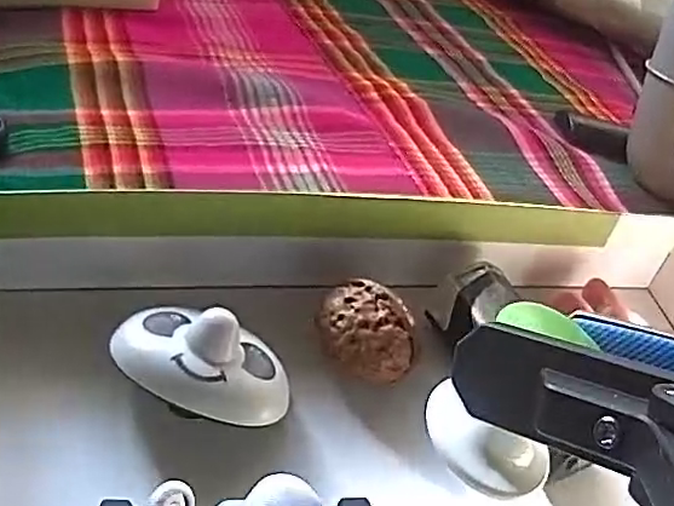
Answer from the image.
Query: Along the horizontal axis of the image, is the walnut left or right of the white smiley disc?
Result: right
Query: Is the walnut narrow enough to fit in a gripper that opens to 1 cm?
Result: Nope.
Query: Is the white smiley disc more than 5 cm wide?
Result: Nope.
